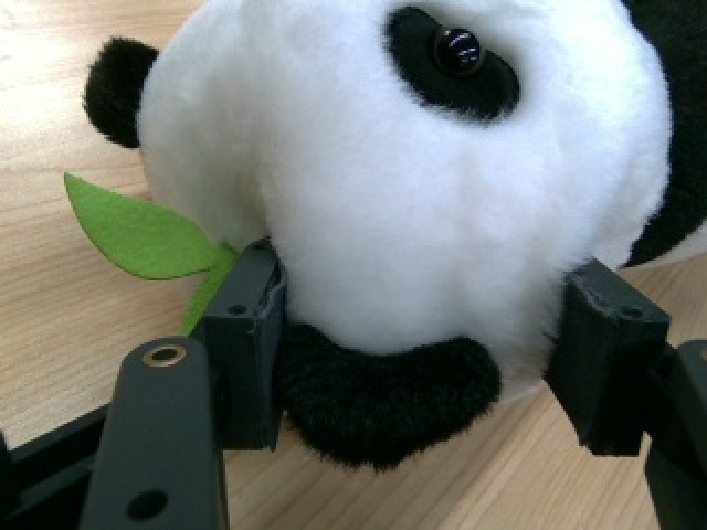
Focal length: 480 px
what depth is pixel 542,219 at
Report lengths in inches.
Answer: 3.2 inches
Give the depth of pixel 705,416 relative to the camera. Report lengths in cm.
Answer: 5.6 centimetres
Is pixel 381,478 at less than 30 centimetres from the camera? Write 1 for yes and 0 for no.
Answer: 1
